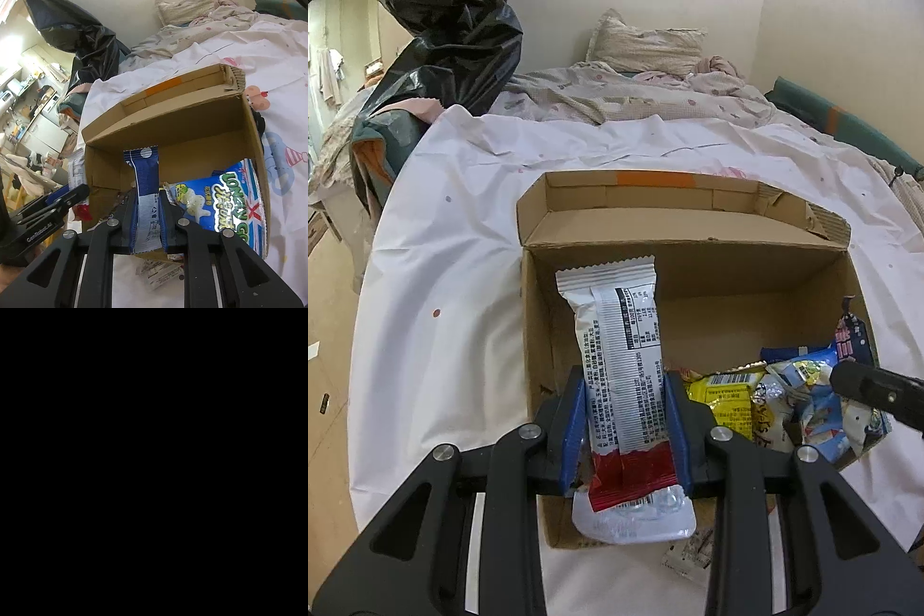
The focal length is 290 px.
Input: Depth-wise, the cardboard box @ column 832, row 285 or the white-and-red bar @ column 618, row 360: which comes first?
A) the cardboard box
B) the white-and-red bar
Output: B
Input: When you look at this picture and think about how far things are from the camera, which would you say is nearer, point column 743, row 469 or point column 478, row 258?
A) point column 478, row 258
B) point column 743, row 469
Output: B
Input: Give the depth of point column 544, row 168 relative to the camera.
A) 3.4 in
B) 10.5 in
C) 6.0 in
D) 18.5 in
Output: D
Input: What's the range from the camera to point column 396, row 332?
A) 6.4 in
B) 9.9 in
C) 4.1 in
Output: B
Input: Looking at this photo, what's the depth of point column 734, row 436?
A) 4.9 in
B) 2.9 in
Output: B
